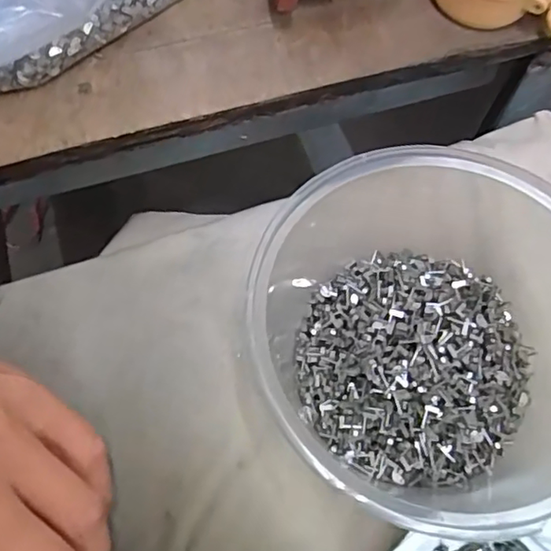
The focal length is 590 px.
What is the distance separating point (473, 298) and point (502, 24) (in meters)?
0.17

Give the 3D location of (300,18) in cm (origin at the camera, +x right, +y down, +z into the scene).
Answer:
(1.4, -14.4, 32.1)

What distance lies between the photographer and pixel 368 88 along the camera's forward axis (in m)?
0.32

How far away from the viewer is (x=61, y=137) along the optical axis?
11.34 inches

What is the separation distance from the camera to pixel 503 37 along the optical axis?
321mm

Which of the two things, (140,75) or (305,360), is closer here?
(305,360)

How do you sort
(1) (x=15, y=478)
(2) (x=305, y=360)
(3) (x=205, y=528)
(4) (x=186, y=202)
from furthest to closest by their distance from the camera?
(4) (x=186, y=202) → (2) (x=305, y=360) → (3) (x=205, y=528) → (1) (x=15, y=478)

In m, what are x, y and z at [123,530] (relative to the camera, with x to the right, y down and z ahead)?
(-0.059, 0.099, 0.239)

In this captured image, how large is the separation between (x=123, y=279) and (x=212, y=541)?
12.8 centimetres

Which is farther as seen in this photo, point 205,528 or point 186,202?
point 186,202

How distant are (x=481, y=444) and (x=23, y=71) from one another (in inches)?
10.77

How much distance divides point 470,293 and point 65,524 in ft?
0.61

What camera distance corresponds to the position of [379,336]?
257mm

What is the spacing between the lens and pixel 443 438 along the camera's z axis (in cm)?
24.6

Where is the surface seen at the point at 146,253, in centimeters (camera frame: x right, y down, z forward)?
(-6.6, -1.2, 30.3)

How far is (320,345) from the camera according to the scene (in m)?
0.27

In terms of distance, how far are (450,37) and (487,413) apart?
0.20 meters

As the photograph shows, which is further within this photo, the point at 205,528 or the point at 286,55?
the point at 286,55

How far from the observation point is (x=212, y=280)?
28.5cm

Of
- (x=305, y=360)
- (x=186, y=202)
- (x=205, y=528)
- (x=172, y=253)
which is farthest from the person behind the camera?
(x=186, y=202)

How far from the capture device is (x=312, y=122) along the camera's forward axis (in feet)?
1.20

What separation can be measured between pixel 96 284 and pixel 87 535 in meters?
0.13

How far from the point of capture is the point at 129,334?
0.909ft
